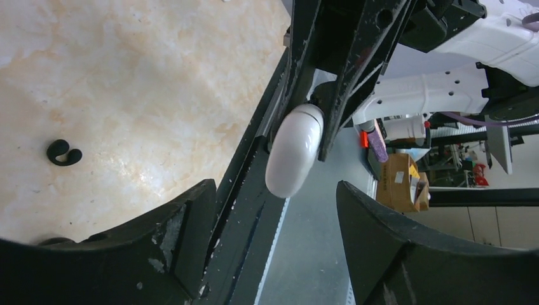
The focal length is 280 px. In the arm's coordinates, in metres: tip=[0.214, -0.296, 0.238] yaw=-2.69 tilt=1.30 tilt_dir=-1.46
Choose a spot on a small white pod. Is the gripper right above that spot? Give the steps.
Small white pod: at (298, 136)
Where the gripper would land: (269, 188)
Error right in the image ≈ -0.006 m, ignoring height (the point only appears right of the landing spot because of the viewpoint)
Error up in the image ≈ 0.024 m
Image right, in the arm's axes = (cos(yaw), sin(yaw)) = (cos(-2.69), sin(-2.69)) = (-0.900, -0.436)
Image up, in the arm's axes = (-sin(yaw), cos(yaw)) = (0.436, -0.900)
Move = error right × image right + error up × image up = -0.006 × (-0.900, -0.436) + 0.024 × (0.436, -0.900) = (0.016, -0.019) m
Goal = tip + move = (0.214, -0.296) + (0.016, -0.019) = (0.230, -0.315) m
Distance to move = √(0.016² + (-0.019)²) = 0.025 m
Lined up (within 0.02 m)? 0.025 ≥ 0.02, so no
